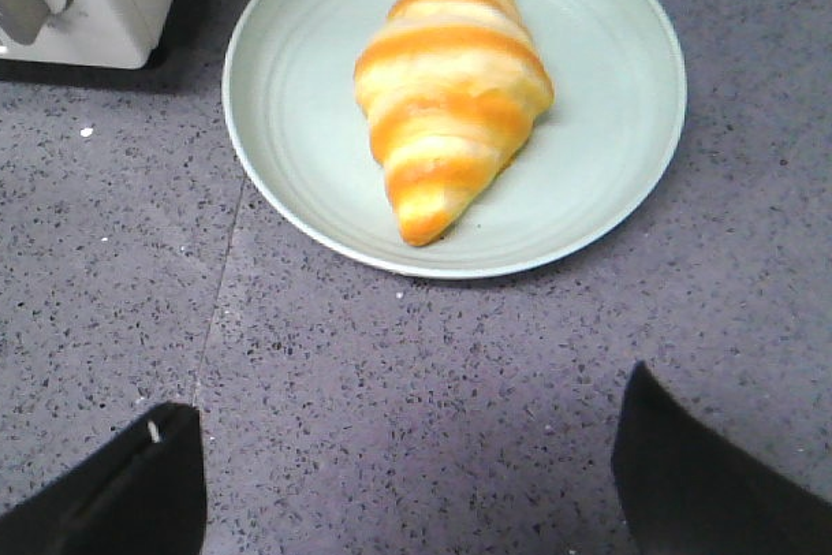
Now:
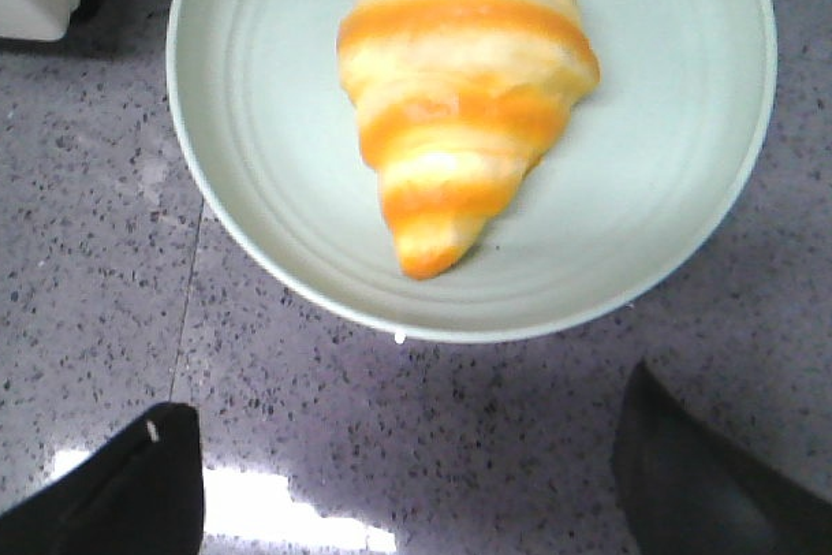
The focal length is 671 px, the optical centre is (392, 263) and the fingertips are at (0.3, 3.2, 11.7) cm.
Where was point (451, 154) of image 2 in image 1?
[441, 138]
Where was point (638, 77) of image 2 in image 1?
[585, 108]
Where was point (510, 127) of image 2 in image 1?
[486, 121]
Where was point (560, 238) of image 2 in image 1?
[529, 218]
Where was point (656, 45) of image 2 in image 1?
[598, 84]
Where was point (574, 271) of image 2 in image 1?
[540, 238]
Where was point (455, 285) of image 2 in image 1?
[445, 251]
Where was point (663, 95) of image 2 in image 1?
[605, 118]
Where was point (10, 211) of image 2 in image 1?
[82, 200]
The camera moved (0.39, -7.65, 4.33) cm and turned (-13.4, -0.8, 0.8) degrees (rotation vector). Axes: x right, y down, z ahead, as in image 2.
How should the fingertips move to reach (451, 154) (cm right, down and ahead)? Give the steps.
In image 1: (441, 138)
Lens distortion: small
Corrected for the turn = (441, 138) rotated by (13.4, 0.8, -0.8) degrees = (452, -36)
Shift in y = -36 - 154 = -190 px
Pixels from centre = -36 - 263 = -299 px
Depth = (focal length * move down - pixels from centre * move ahead) / shift = (671 * (-7.65) - (-299) * 4.33) / (-190) = (-5133.15 - (-1294.67)) / (-190) = -3838.48 / (-190) = 20.2 cm
Right of the camera = (x - centre x) * depth / focal length = (451 - 392) * 20.2 / 671 = 1.8 cm
Down from the camera = (y - centre y) * depth / focal length = (154 - 263) * 20.2 / 671 = -3.3 cm
Offset = (right, down, depth) - fingertips = (1.8, -3.3, 20.2) - (0.3, 3.2, 11.7) = (1.5, -6.5, 8.5) cm
If I closed now, would that point be between the fingertips? no
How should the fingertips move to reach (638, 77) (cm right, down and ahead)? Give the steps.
In image 1: (585, 108)
Lens distortion: small
Corrected for the turn = (585, 108) rotated by (13.4, 0.8, -0.8) degrees = (609, -74)
Shift in y = -74 - 77 = -151 px
Pixels from centre = -74 - 263 = -337 px
Depth = (focal length * move down - pixels from centre * move ahead) / shift = (671 * (-7.65) - (-337) * 4.33) / (-151) = (-5133.15 - (-1459.21)) / (-151) = -3673.94 / (-151) = 24.3 cm
Right of the camera = (x - centre x) * depth / focal length = (638 - 392) * 24.3 / 671 = 8.9 cm
Down from the camera = (y - centre y) * depth / focal length = (77 - 263) * 24.3 / 671 = -6.7 cm
Offset = (right, down, depth) - fingertips = (8.9, -6.7, 24.3) - (0.3, 3.2, 11.7) = (8.6, -9.9, 12.6) cm
If I closed now, would that point be between the fingertips? no
